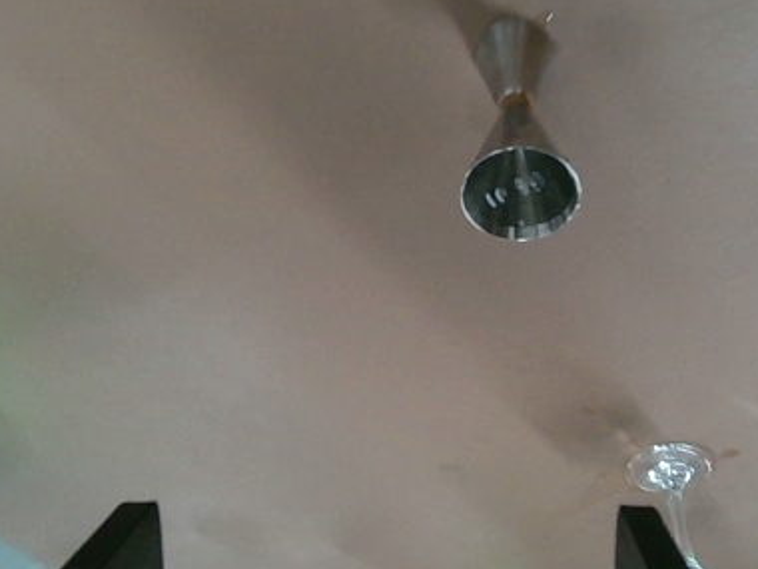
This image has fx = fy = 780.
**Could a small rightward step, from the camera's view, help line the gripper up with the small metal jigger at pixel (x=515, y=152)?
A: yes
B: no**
A

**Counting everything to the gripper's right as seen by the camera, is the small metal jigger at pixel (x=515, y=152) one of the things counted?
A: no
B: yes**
B

